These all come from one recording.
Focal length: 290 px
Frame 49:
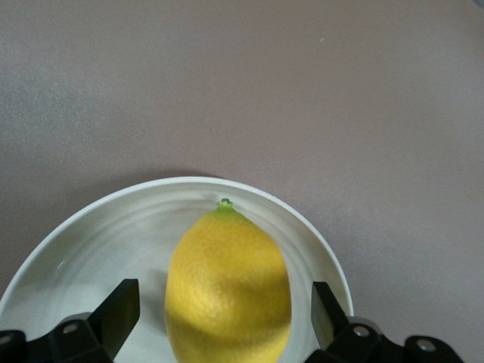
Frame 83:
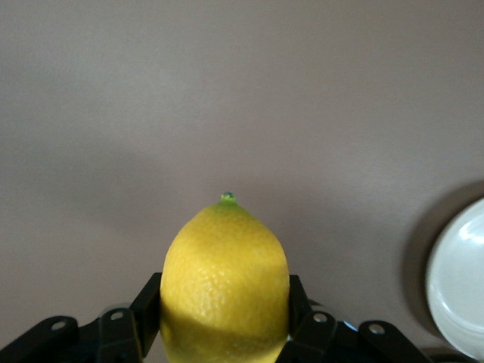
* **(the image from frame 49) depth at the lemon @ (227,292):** 124 millimeters
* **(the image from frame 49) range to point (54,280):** 154 millimeters
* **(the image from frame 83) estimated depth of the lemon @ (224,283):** 123 millimeters
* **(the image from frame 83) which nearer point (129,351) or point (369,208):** point (129,351)
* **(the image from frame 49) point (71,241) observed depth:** 151 millimeters
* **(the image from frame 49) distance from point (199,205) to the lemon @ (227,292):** 61 millimeters
